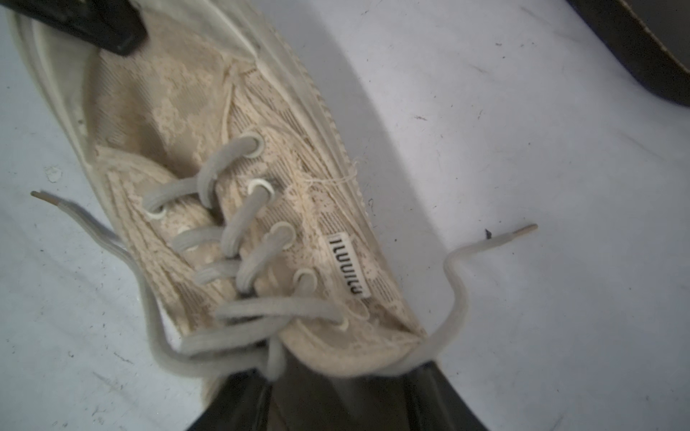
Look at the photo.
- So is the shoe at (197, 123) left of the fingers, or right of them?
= left
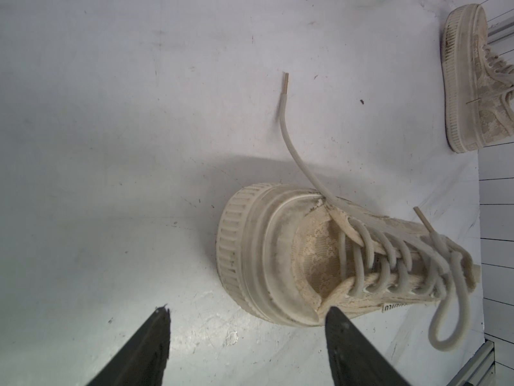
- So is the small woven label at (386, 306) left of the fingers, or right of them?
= right
